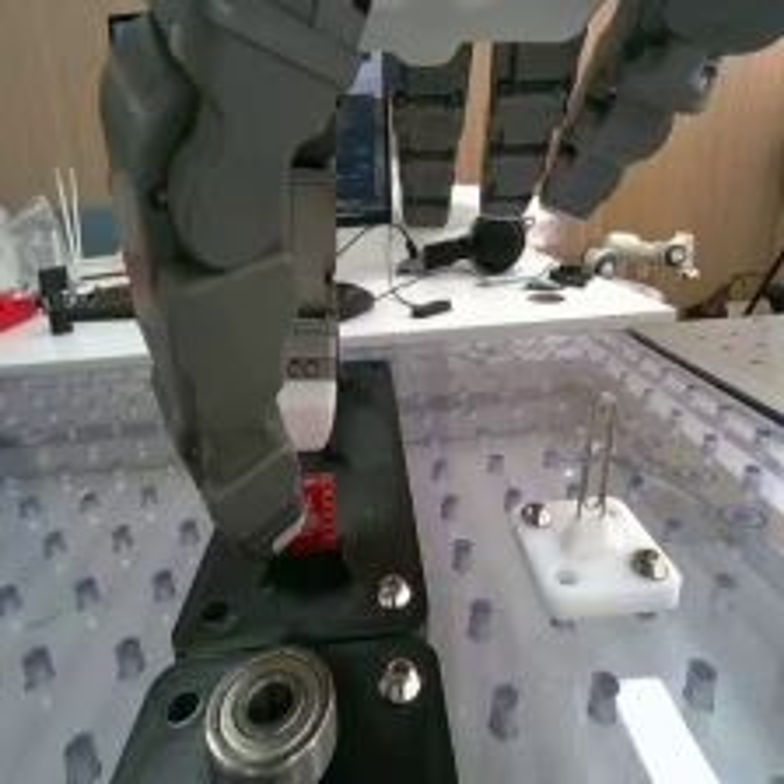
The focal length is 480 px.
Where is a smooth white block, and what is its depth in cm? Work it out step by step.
Position in the image: (603, 582)
Opposite edges: (526, 564), (662, 550)
Size in the image = √((662 − 526)² + (564 − 550)²) = 137 px
Actual size ≈ 3.9 cm
Depth = focal length × actual size / size in the image = 480 × 3.9 / 137 = 13.7 cm
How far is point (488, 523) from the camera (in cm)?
17.2
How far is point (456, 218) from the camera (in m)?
1.026
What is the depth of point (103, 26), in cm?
237.9
